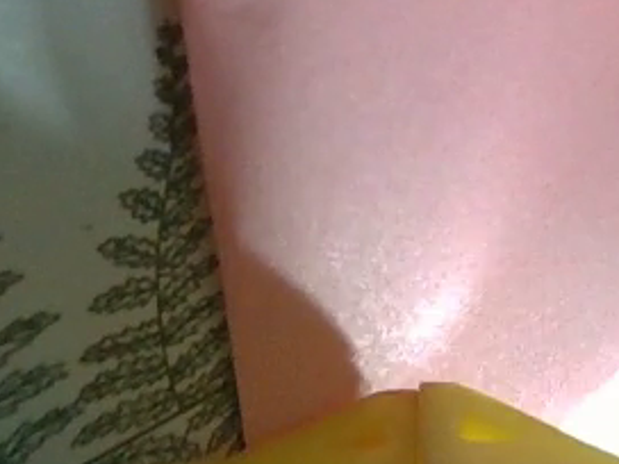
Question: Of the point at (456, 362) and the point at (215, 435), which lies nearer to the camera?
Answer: the point at (215, 435)

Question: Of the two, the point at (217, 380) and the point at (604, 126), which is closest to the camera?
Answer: the point at (217, 380)

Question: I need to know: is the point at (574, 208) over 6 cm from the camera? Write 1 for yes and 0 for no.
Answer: 1

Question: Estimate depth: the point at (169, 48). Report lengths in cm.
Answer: ~6.2 cm

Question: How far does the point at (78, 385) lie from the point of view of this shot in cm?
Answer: ~6.9 cm

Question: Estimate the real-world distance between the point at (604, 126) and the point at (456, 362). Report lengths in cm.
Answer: ~3.3 cm

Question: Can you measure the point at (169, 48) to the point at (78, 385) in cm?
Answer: ~2.6 cm

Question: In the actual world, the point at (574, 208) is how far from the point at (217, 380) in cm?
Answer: ~5.1 cm

